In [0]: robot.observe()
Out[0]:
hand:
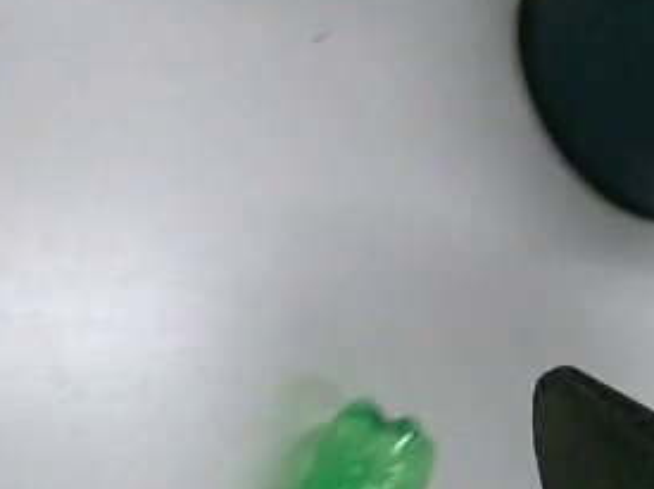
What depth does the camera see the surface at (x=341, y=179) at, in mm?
Approx. 581 mm
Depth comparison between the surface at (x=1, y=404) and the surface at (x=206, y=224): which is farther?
The surface at (x=206, y=224)
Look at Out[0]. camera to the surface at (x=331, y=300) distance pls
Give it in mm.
Approx. 549 mm
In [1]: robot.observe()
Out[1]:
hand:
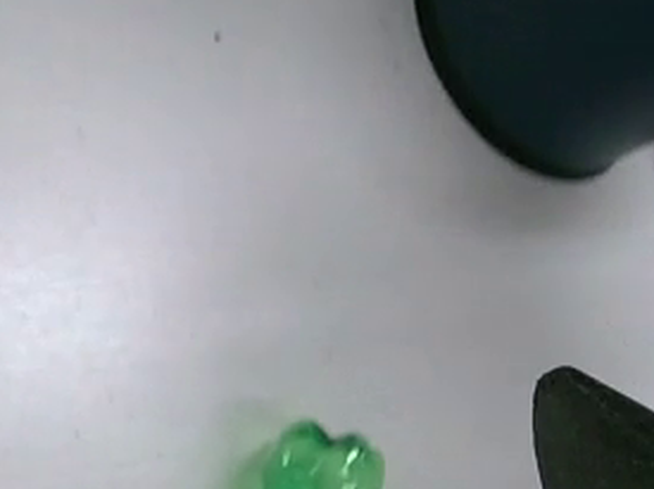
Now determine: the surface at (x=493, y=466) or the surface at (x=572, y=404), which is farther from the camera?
The surface at (x=493, y=466)
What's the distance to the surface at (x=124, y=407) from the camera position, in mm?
Approx. 465 mm
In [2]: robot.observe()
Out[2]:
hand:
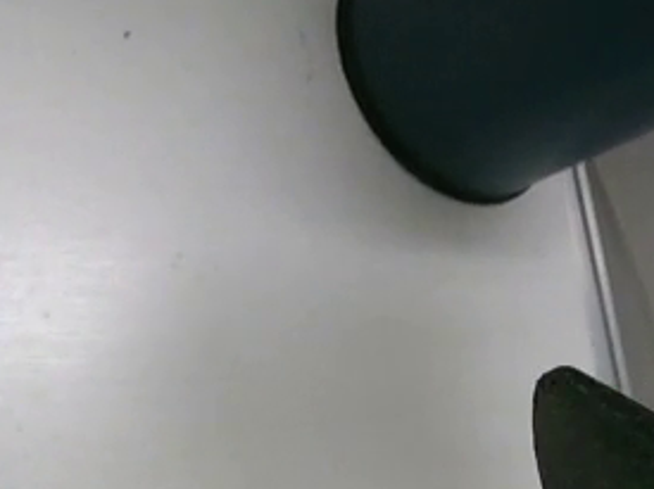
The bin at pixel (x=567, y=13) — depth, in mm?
Approx. 568 mm
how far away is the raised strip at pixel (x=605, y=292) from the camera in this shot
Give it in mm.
Approx. 822 mm
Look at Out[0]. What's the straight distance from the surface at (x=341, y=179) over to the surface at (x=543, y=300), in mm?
Approx. 172 mm
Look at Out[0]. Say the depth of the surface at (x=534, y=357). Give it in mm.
Approx. 622 mm
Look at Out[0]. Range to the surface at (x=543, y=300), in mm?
Approx. 644 mm
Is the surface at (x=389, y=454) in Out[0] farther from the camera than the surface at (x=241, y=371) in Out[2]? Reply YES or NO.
NO
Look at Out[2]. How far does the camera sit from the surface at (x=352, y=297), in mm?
Approx. 640 mm
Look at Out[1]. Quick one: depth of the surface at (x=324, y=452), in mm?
Approx. 466 mm
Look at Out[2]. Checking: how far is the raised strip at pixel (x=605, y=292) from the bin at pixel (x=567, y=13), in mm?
Approx. 328 mm
